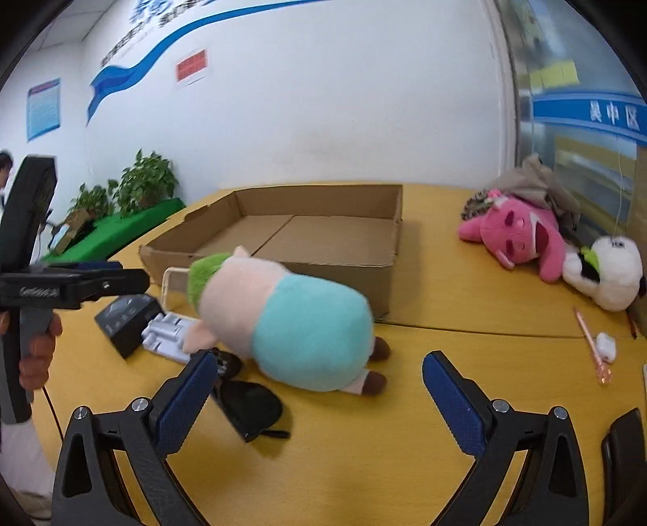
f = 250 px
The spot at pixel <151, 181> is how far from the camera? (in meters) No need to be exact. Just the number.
1.06

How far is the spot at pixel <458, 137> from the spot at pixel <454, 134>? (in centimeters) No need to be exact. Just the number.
2

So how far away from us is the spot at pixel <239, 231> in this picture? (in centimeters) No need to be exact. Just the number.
57

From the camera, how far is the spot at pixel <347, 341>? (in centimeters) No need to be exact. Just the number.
17

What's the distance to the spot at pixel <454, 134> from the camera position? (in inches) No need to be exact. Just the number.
28

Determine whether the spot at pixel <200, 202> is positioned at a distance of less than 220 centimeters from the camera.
Yes.

